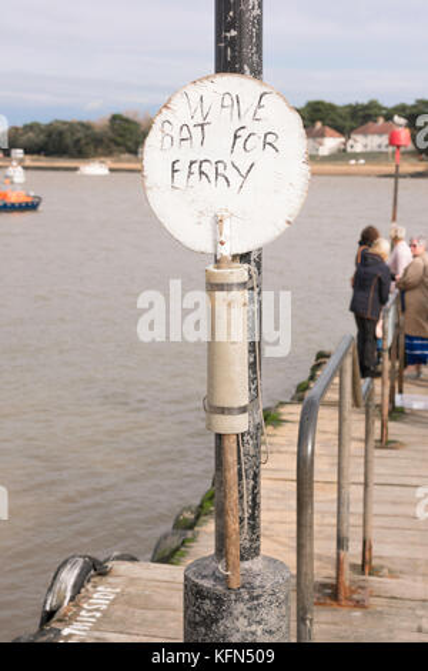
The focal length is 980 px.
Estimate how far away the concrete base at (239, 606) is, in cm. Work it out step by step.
Edges: (183, 598), (290, 598)
True size ~ 35.1 cm
Size in pixels = 290 - 183 = 107 px
Depth = focal length * true size / size in pixels = 980 * 35.1 / 107 = 321.5 cm
